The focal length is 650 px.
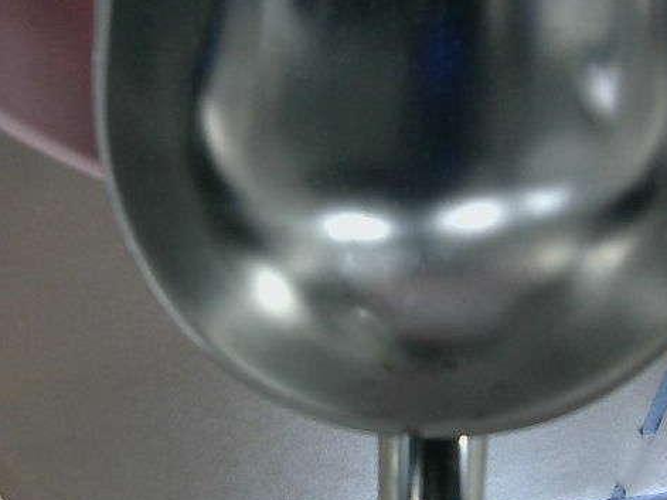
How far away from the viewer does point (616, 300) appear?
0.320 feet

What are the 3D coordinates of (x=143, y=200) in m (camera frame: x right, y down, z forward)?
(-0.028, -0.007, 0.097)

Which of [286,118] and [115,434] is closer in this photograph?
[286,118]

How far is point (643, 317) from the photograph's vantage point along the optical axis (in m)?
0.097

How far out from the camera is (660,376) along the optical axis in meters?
0.334

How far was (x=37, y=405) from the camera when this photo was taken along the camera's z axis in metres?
0.293

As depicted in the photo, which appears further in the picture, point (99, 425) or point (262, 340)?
point (99, 425)

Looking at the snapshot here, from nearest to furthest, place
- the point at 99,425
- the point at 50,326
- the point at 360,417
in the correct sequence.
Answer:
1. the point at 360,417
2. the point at 50,326
3. the point at 99,425

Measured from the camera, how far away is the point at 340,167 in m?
0.100

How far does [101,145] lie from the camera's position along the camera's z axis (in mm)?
97

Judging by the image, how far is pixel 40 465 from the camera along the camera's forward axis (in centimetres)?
31.9

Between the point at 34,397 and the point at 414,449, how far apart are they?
0.239m

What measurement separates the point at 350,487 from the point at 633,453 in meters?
0.168

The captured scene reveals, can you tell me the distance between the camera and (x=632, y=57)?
9.7 cm

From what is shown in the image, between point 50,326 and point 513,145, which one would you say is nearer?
point 513,145

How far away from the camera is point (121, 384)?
0.290m

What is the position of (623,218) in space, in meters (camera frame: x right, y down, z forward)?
(0.044, -0.005, 0.098)

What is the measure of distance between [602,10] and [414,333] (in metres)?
0.057

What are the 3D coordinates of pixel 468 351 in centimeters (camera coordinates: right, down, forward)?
(2.0, 1.5, 9.6)

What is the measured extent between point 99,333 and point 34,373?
0.037 metres

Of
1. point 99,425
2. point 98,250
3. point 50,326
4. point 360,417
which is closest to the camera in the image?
point 360,417

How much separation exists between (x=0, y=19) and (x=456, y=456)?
0.348 ft
